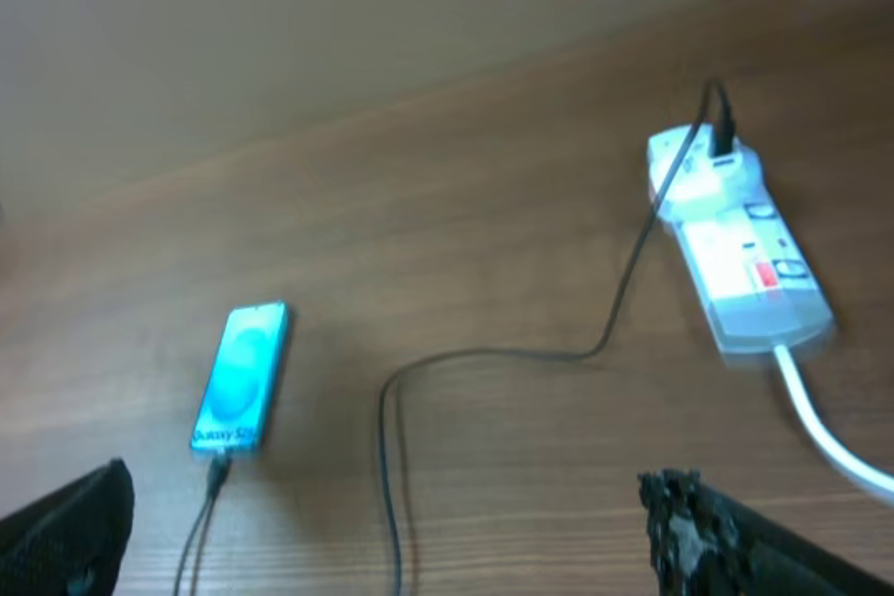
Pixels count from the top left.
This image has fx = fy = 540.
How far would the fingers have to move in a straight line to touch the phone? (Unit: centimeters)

40.2

